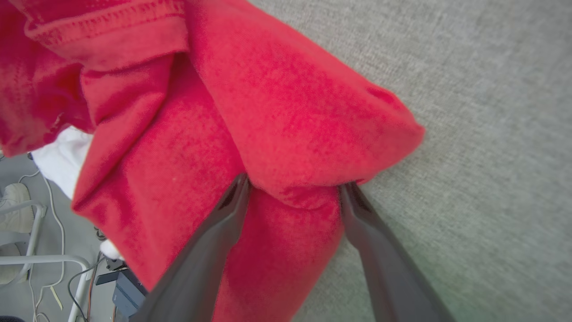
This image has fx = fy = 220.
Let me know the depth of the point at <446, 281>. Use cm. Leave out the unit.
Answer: 7
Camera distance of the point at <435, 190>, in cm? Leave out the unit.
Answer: 7
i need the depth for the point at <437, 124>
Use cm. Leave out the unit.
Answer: 7
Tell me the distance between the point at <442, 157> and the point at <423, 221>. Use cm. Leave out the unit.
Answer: 2
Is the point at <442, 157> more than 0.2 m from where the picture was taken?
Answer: No.
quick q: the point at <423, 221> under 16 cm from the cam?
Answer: Yes.
